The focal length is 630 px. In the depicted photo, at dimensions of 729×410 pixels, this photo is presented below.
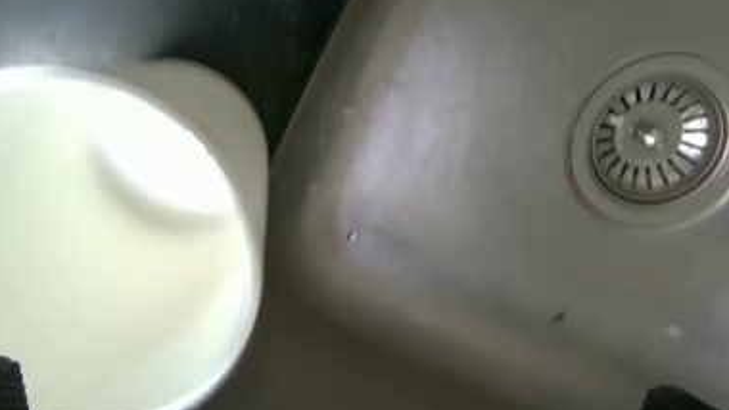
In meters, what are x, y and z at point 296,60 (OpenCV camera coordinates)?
(-0.021, -0.044, 0.190)

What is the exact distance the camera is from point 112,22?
0.182m

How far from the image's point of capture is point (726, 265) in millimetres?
222

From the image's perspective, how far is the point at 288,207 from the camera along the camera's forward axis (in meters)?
0.206

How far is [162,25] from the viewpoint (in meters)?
0.183

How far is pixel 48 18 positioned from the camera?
18.0 centimetres

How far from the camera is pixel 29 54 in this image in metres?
0.183

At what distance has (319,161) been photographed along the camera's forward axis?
202mm

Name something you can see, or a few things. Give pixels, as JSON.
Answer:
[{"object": "cream cup", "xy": [62, 251]}, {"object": "steel sink", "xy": [561, 315]}]

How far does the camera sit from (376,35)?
7.48 inches
